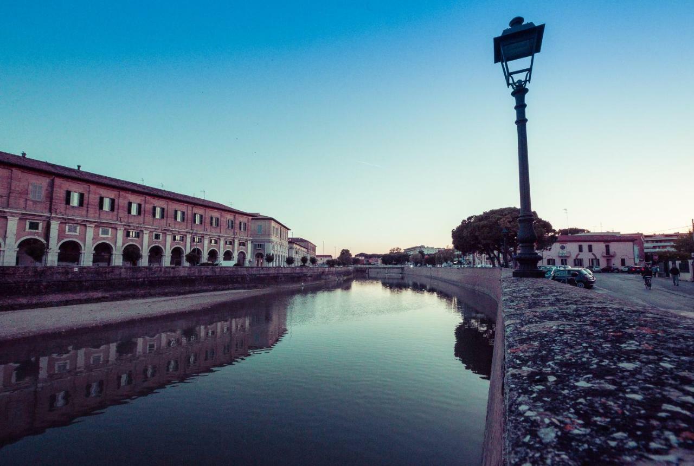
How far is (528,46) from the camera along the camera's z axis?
875cm

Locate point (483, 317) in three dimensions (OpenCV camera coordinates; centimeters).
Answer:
(1034, 641, 2547)

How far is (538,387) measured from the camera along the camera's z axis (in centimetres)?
176

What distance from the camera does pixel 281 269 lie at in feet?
185

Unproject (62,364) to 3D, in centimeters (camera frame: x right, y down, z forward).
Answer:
(-1168, 541, 1382)

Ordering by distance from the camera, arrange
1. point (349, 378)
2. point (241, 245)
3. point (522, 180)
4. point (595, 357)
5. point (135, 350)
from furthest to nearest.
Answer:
point (241, 245)
point (135, 350)
point (349, 378)
point (522, 180)
point (595, 357)

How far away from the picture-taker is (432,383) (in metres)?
11.8

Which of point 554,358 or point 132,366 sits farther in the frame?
point 132,366

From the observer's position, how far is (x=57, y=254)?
33688 millimetres

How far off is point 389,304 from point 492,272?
13017mm

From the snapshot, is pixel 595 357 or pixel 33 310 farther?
pixel 33 310

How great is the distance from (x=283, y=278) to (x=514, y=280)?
49.9 m

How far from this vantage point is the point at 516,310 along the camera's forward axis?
13.7 ft

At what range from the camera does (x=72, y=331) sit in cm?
1928

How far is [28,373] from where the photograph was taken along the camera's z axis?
41.9ft

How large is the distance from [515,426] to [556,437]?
0.20 metres

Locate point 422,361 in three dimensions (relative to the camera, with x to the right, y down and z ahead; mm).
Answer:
(3229, 5474, 14391)

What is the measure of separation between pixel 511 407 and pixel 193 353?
56.1 ft

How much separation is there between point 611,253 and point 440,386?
77198 millimetres

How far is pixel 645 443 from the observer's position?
1.13 meters

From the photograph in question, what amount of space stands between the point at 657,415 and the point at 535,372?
70 cm

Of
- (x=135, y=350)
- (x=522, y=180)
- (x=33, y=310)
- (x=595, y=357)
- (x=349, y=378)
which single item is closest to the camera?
(x=595, y=357)
